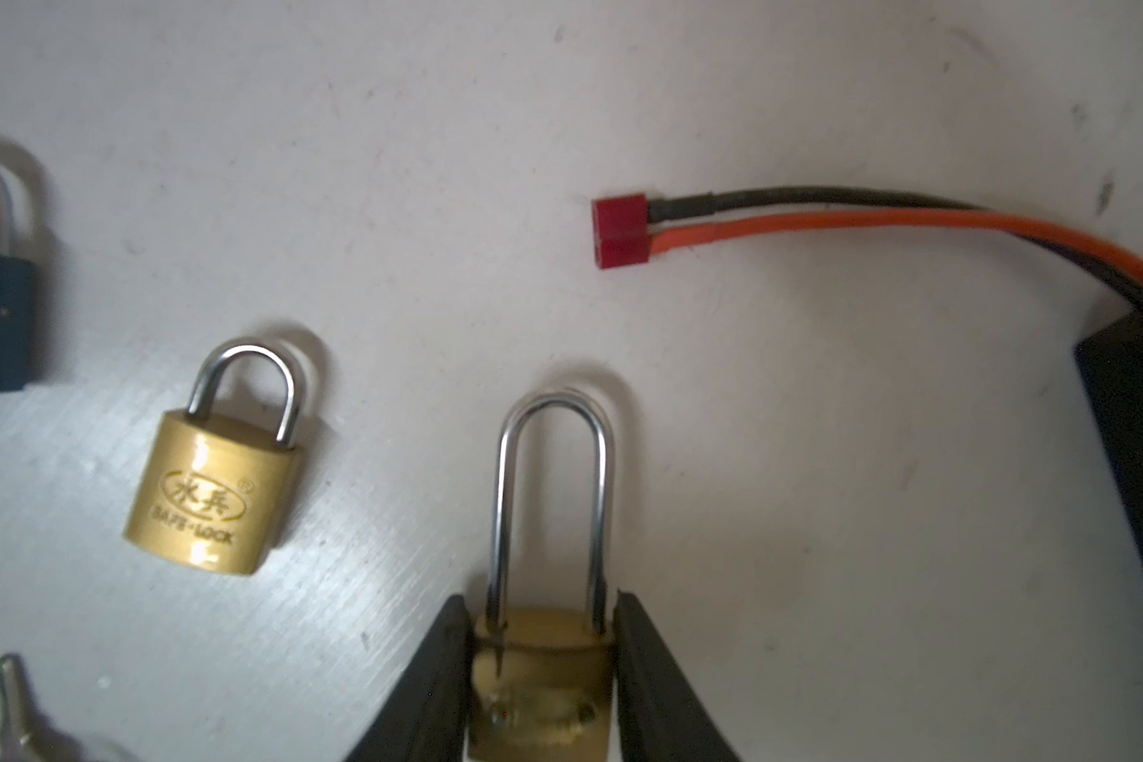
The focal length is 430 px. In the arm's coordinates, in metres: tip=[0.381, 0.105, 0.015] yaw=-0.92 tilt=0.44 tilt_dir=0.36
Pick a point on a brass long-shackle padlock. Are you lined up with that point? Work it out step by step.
Brass long-shackle padlock: pixel (542, 671)
Going straight down, the gripper lands at: (539, 619)
Gap right in the picture ≈ -0.001 m
Gap up in the picture ≈ -0.003 m
Picture right, in the arm's axes = (cos(yaw), sin(yaw)) = (cos(-0.92), sin(-0.92)) = (0.606, -0.796)
Picture up, in the arm's axes = (-sin(yaw), cos(yaw)) = (0.796, 0.606)
Move = gap right × picture right + gap up × picture up = -0.001 × (0.606, -0.796) + (-0.003) × (0.796, 0.606) = (-0.003, -0.001) m
New position = tip + move = (0.381, 0.105) + (-0.003, -0.001) = (0.378, 0.104) m
Length of the move = √((-0.003)² + (-0.001)²) = 0.003 m
Lined up (within 0.02 m)? 0.003 < 0.02, so yes
